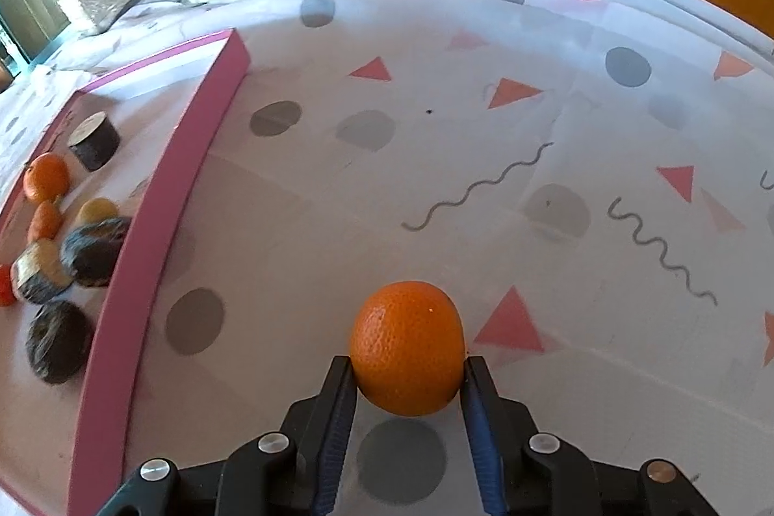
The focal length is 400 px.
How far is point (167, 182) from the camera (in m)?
0.168
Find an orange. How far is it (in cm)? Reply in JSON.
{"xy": [407, 336], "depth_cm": 10.5}
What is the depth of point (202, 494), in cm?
6.0
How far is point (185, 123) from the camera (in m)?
0.179
